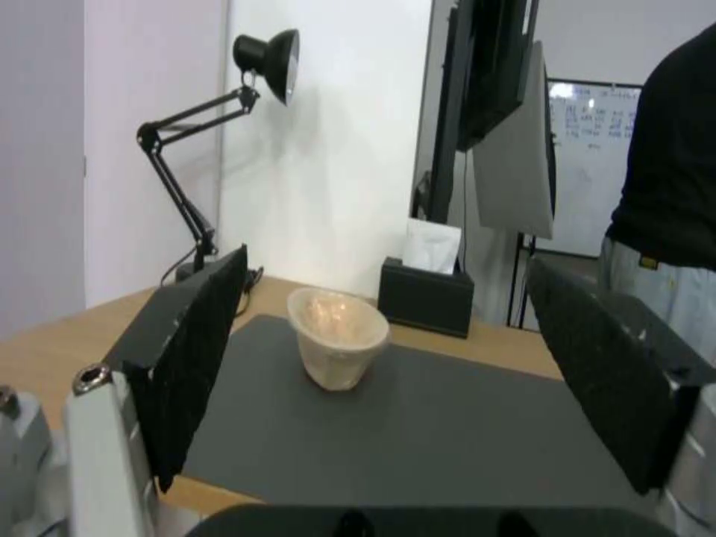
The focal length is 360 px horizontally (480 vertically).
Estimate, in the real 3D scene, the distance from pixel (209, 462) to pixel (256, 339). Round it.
~26 centimeters

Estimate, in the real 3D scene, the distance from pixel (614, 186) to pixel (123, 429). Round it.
~306 centimeters

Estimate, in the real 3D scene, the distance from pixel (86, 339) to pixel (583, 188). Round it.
~286 centimeters

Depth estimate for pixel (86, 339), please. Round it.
~53 centimeters

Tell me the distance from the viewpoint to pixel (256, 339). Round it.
~60 centimeters

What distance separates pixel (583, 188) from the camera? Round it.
~253 centimeters

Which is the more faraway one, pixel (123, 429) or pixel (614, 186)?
pixel (614, 186)

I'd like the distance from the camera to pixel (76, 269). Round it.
~102 centimeters

